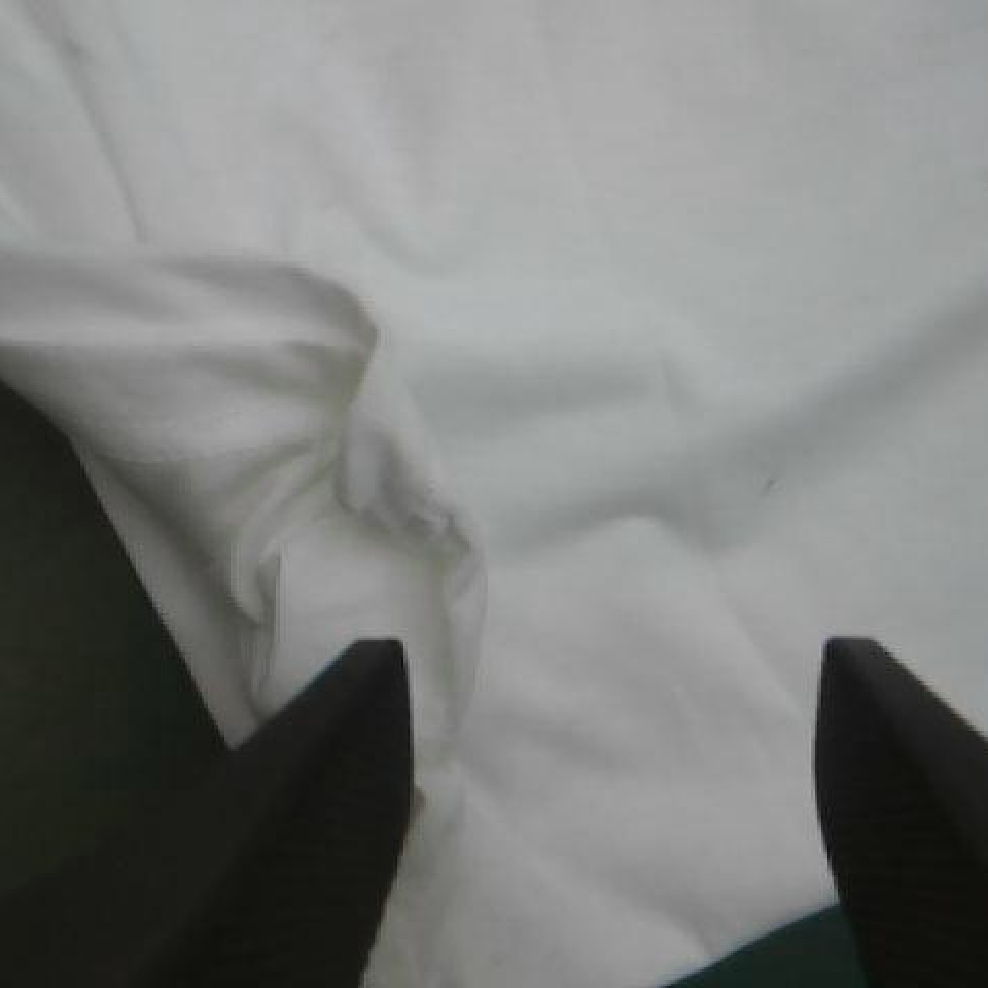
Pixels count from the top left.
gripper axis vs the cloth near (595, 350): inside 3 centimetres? yes
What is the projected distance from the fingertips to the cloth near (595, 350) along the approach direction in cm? 10 centimetres
